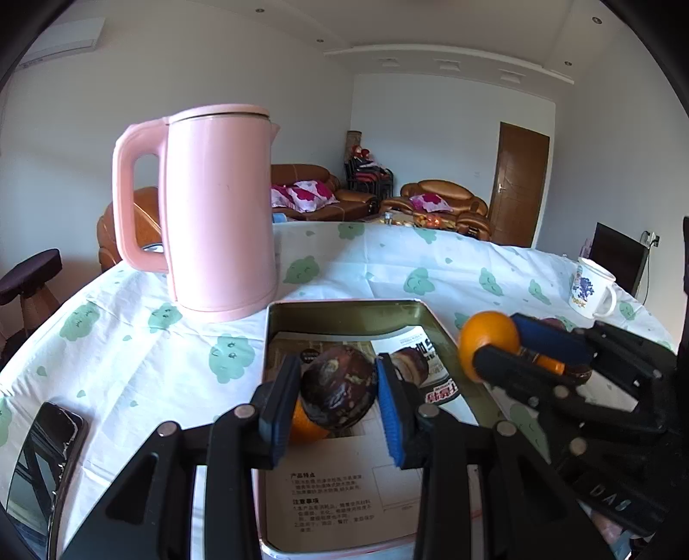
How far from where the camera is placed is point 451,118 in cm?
324.5

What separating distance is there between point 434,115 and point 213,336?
4.609 meters

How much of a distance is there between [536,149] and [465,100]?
1381 millimetres

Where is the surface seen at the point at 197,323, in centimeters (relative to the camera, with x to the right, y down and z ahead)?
(-15.6, 3.2, 26.3)

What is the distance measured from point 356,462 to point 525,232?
4604 millimetres

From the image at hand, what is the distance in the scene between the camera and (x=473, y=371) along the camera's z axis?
4.60 inches

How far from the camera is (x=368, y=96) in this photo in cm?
366.9

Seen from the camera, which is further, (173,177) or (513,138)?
(513,138)

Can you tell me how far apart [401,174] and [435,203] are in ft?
3.818

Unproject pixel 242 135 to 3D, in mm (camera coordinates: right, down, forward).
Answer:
(-89, -151, 205)

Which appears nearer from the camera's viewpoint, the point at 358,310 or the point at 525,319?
the point at 525,319

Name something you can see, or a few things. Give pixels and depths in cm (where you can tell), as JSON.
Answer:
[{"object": "big orange", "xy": [489, 338], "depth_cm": 11.5}, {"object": "phone", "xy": [48, 457]}, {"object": "mug", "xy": [592, 289]}, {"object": "tin tray", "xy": [345, 308], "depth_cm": 24.7}, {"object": "pink kettle", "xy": [215, 216], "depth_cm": 22.8}, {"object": "cloud-print tablecloth", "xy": [129, 366], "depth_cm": 18.7}]

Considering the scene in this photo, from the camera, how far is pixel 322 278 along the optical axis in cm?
37.6

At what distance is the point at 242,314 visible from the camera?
28.0cm

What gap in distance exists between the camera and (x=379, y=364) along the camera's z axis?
111 millimetres

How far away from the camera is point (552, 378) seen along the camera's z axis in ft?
0.254

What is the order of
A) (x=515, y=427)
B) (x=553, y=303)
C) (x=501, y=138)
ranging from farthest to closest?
(x=501, y=138) > (x=553, y=303) > (x=515, y=427)

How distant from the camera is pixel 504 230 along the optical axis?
11.688 ft
